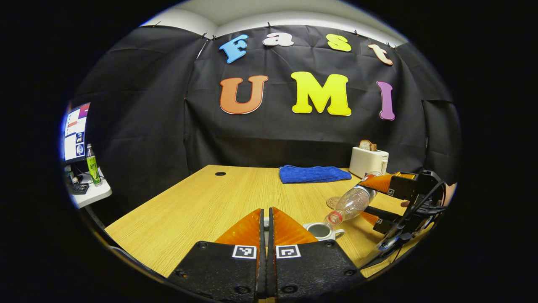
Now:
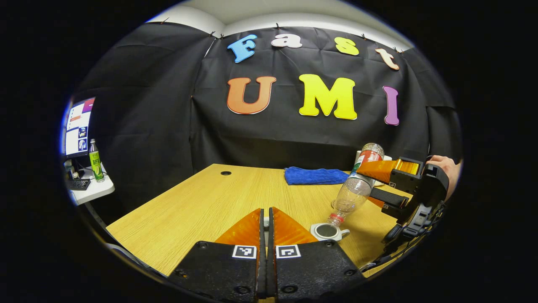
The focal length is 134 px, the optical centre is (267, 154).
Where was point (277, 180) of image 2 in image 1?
[271, 179]
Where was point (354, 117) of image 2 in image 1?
[349, 113]
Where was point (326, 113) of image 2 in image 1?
[319, 110]
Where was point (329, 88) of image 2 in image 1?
[322, 85]
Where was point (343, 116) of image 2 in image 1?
[337, 113]
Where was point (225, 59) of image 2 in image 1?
[218, 59]
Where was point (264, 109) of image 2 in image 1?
[256, 108]
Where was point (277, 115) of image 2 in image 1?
[270, 114]
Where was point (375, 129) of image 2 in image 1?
[371, 125]
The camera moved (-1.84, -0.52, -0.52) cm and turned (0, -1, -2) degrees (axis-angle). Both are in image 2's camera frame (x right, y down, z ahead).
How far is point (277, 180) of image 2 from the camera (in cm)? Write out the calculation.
Match in image 1: (271, 179)
Lens distortion: small
Without the rotation = (271, 179) rotated by (0, 1, 2) degrees = (272, 179)
Shift in x = 272 - 277 = -5 px, too small to triangulate
Depth by eye ~ 56.5 cm
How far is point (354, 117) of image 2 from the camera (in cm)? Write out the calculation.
Match in image 1: (349, 113)
Lens distortion: too large to triangulate
Depth by eye ~ 61.2 cm
